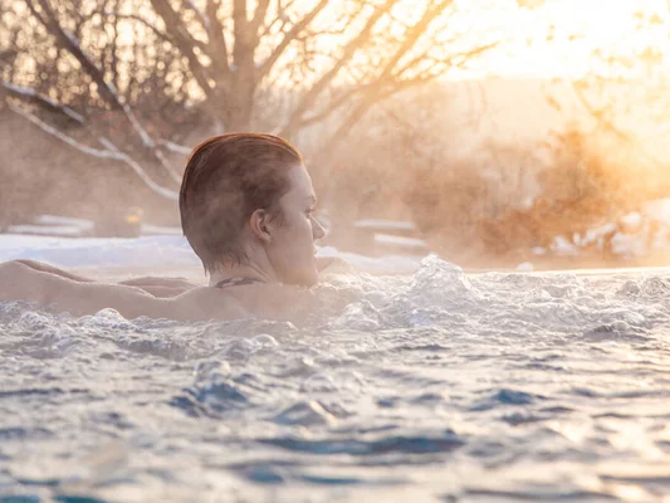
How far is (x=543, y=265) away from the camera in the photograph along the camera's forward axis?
9.96m

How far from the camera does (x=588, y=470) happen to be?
1.40 meters

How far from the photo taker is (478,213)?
42.9 ft

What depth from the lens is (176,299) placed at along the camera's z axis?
2975mm

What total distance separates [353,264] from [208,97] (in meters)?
2.95

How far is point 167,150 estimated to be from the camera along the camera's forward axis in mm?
13049

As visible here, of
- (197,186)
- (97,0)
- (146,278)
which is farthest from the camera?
(97,0)

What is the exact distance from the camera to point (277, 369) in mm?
2156

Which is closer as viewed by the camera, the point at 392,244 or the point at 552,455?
the point at 552,455

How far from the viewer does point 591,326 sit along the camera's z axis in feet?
10.1

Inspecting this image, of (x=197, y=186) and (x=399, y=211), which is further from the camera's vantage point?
(x=399, y=211)

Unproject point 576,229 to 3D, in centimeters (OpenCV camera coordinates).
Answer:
(359, -33, 1286)

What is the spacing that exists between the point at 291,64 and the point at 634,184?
5.79 meters

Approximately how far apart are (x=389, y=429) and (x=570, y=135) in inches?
464

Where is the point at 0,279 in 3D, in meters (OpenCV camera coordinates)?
(-1.27, 0.11, 3.25)

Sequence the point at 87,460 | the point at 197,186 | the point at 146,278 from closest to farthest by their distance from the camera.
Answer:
the point at 87,460 < the point at 197,186 < the point at 146,278

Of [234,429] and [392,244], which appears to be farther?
[392,244]

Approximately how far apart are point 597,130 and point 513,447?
1136 cm

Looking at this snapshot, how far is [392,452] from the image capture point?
1.50m

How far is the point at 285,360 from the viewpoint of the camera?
2.26 metres

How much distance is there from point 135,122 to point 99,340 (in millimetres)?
7580

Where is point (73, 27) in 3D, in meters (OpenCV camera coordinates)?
(-3.66, -3.14, 11.97)

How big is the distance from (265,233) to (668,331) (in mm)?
1469
